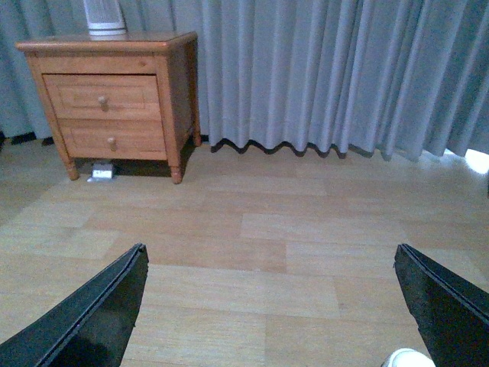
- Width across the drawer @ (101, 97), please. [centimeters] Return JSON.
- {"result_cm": 13.8}
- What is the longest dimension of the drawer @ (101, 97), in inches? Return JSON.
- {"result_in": 14.0}
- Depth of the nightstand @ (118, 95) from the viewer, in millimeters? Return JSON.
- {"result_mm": 955}
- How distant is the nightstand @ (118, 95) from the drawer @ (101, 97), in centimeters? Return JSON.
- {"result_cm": 5.7}
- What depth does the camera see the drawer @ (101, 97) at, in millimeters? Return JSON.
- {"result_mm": 961}
